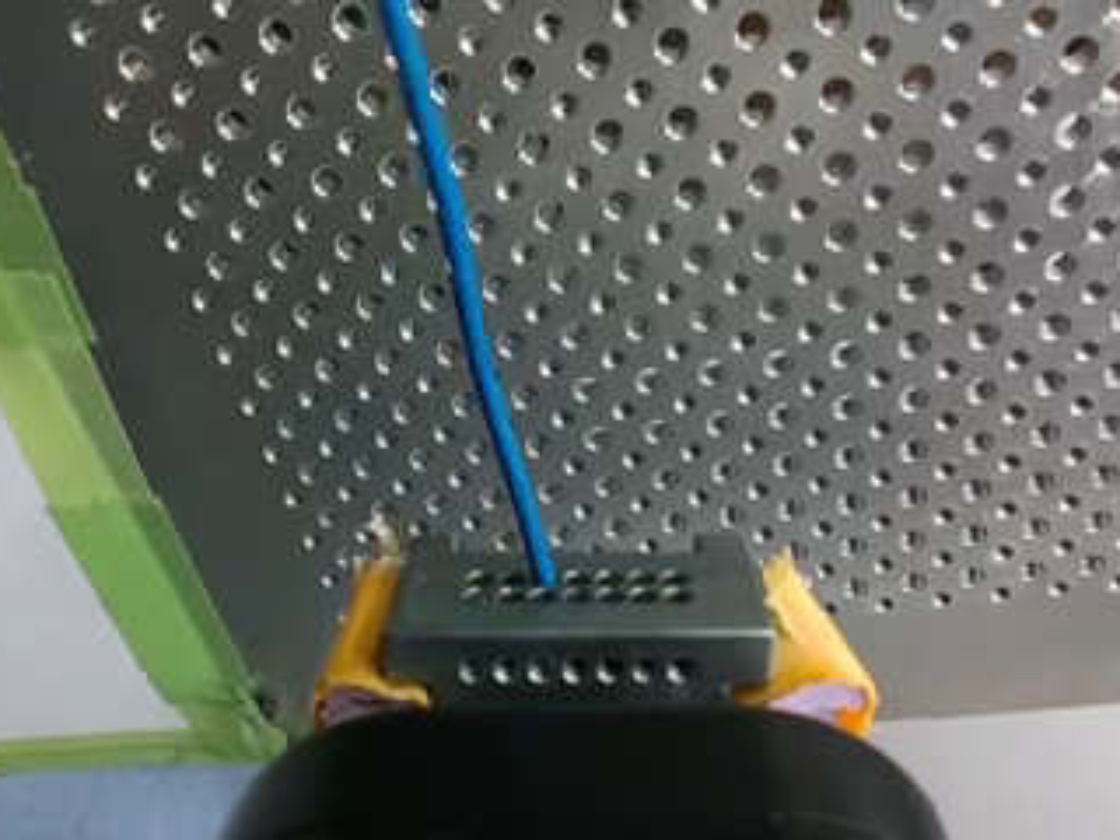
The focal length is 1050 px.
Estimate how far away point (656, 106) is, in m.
0.280
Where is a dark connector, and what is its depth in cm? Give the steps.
Pixel: (582, 607)
Opposite edges: (390, 621), (768, 621)
Apparent size = 768 − 390 = 378 px
Actual size ≈ 3.9 cm
Distance from the camera = focal length × actual size / apparent size = 1050 × 3.9 / 378 = 10.8 cm
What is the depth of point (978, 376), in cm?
32.5
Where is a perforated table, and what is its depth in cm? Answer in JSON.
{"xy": [950, 264], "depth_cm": 30.3}
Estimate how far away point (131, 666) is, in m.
0.438
